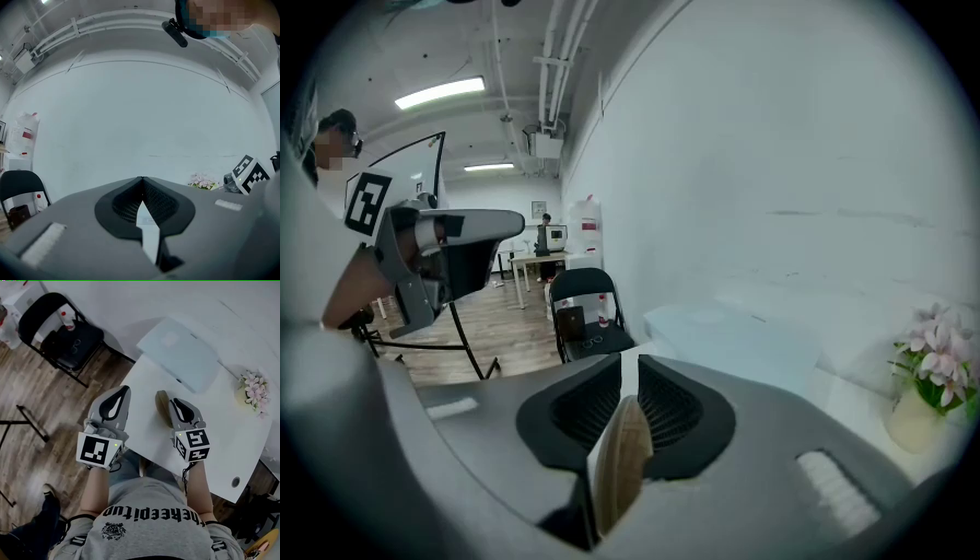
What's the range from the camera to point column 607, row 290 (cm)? 111.7 cm
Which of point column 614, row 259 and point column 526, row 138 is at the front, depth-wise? point column 614, row 259
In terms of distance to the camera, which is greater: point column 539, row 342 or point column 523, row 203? point column 523, row 203
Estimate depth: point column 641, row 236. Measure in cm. 80.0 cm
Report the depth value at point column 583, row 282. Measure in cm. 105.7 cm
